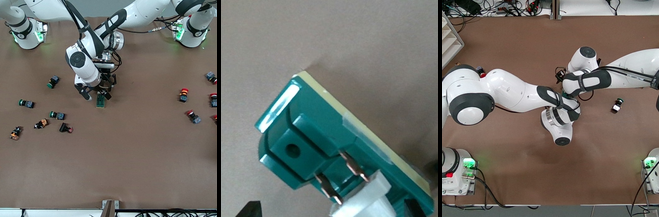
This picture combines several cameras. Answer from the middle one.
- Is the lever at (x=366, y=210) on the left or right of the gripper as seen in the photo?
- Right, as far as I can tell.
